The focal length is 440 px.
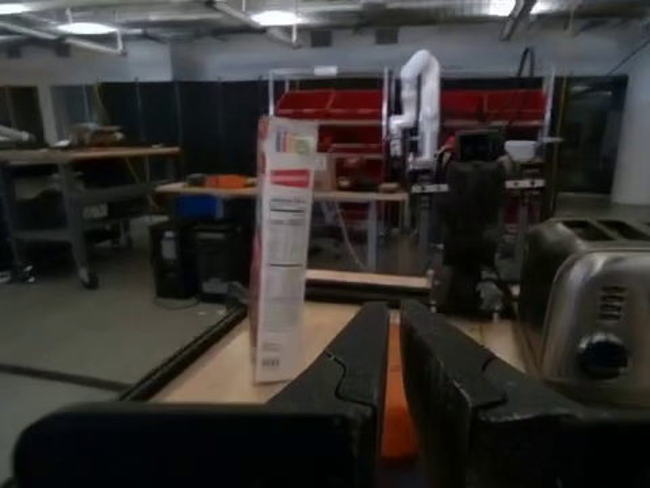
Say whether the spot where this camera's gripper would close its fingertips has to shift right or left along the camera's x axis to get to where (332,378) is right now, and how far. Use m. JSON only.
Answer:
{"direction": "left", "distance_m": 0.018}

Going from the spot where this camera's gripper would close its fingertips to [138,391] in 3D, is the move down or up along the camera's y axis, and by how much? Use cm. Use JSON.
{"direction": "down", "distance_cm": 15.3}

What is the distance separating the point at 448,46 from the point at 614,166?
239.7 centimetres

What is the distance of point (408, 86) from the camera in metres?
2.768

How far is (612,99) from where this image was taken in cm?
476.8

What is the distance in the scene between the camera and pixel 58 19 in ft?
17.041

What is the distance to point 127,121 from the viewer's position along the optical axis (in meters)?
5.134

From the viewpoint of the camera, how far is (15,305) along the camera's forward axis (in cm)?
326.6

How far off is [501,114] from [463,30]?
1.248 meters

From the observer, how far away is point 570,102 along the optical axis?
4874 millimetres

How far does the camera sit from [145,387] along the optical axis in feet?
1.771

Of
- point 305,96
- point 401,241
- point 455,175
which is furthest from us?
point 305,96

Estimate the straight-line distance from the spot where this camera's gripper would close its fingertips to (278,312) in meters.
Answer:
0.434

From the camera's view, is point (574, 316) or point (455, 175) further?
point (455, 175)

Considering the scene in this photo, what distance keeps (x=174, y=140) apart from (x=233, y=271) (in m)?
2.375

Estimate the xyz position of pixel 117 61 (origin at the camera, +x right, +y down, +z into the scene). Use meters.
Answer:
(-2.430, -2.139, 5.350)

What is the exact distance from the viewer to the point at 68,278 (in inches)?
150.53

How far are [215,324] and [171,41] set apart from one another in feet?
18.921

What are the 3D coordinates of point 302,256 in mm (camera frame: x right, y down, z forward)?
(-25, 15, 518)

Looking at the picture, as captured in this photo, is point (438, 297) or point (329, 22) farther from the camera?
point (329, 22)

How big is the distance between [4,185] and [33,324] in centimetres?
139.5

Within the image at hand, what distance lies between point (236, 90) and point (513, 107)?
3.051 meters

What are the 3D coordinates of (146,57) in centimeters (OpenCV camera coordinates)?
(-210.9, -221.7, 540.1)

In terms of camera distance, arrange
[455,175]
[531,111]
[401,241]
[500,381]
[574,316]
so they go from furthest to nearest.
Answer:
[531,111] > [401,241] > [455,175] > [574,316] > [500,381]

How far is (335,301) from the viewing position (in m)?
0.832

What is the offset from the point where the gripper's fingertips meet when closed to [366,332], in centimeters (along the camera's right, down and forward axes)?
(-1.1, -0.3, -2.4)
